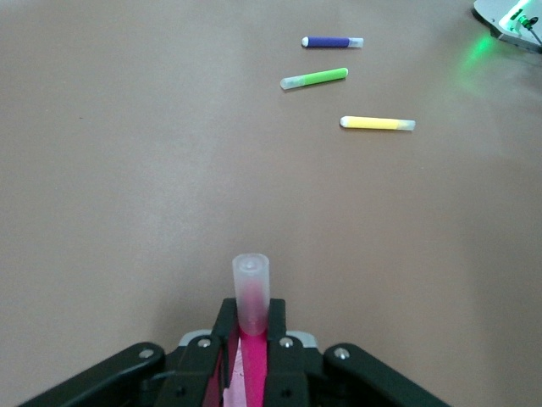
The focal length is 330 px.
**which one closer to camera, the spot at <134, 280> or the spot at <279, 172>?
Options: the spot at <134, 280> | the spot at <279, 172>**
the spot at <134, 280>

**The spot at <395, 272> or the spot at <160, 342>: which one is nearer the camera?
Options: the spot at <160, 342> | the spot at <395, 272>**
the spot at <160, 342>

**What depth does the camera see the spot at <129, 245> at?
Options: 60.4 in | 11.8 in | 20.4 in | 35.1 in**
11.8 in

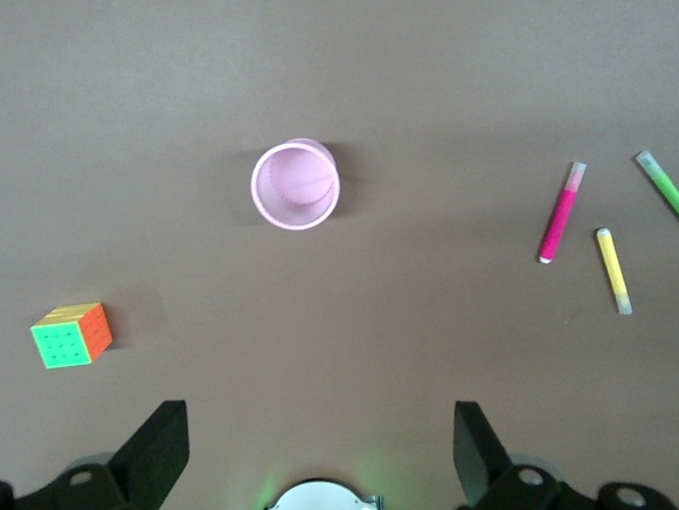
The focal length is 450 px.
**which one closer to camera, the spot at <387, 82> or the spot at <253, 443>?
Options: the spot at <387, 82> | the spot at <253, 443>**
the spot at <387, 82>

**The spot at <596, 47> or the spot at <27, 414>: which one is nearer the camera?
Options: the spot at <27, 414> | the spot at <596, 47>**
the spot at <596, 47>

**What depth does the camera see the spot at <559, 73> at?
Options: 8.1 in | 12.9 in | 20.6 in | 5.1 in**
20.6 in

